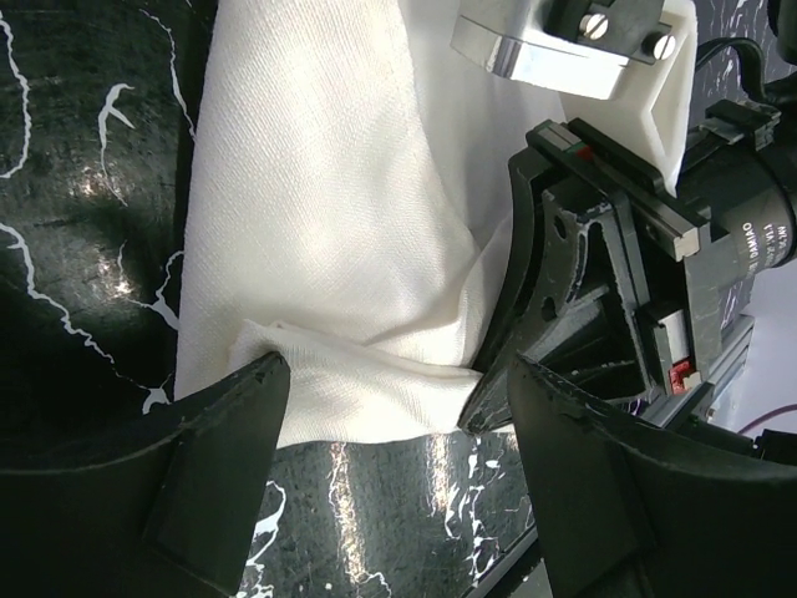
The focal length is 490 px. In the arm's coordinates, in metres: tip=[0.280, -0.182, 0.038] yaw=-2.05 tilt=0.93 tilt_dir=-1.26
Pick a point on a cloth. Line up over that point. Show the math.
Cloth: at (350, 227)
Spot straight below the gripper: (356, 350)
Error right in the picture: about 0.002 m
Error up in the picture: about 0.039 m
Picture right, in the arm's axes = (cos(yaw), sin(yaw)) = (cos(-2.05), sin(-2.05)) = (-0.461, -0.887)
Picture up, in the arm's axes = (-sin(yaw), cos(yaw)) = (0.887, -0.461)
Move = error right * picture right + error up * picture up = 0.002 * (-0.461, -0.887) + 0.039 * (0.887, -0.461) = (0.034, -0.020) m
New position = tip + move = (0.280, -0.182) + (0.034, -0.020) = (0.314, -0.202) m
Distance to move = sqrt(0.034^2 + (-0.020)^2) = 0.039 m
Lined up before the move (within 0.02 m)? 0.039 >= 0.02, so no
